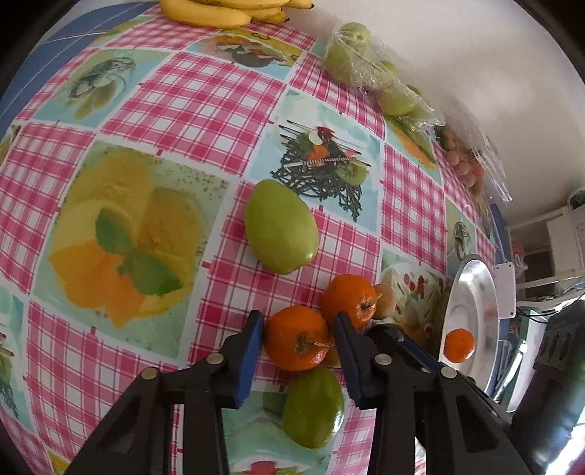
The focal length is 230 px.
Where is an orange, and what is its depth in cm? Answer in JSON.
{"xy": [297, 337], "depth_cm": 10.8}
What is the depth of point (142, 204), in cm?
11.2
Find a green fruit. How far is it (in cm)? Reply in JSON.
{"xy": [279, 231], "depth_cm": 11.2}
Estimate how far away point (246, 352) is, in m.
0.085
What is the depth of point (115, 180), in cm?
10.4
